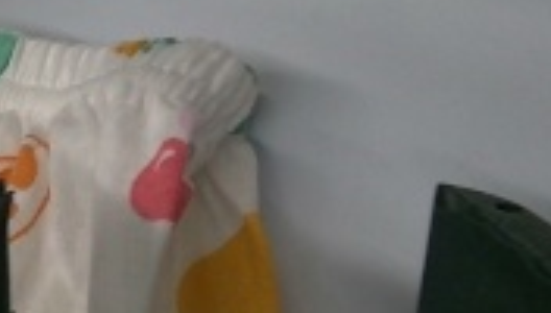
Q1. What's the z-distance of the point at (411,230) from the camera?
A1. ~0.130 m

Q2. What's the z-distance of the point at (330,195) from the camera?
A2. ~0.136 m

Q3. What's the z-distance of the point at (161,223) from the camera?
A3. ~0.105 m

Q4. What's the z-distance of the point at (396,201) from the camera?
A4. ~0.133 m

